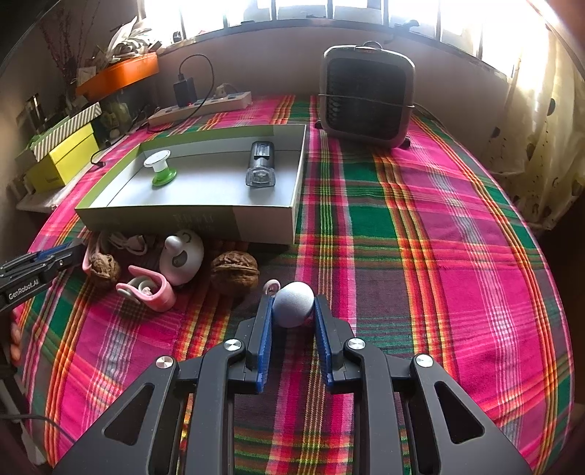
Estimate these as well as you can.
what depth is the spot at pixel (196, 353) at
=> 4.4 in.
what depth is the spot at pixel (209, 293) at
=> 5.4 in.
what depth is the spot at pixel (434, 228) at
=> 6.5 in.
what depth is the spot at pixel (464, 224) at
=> 6.6 in.
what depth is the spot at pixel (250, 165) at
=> 7.7 in.
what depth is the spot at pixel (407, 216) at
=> 6.9 in.
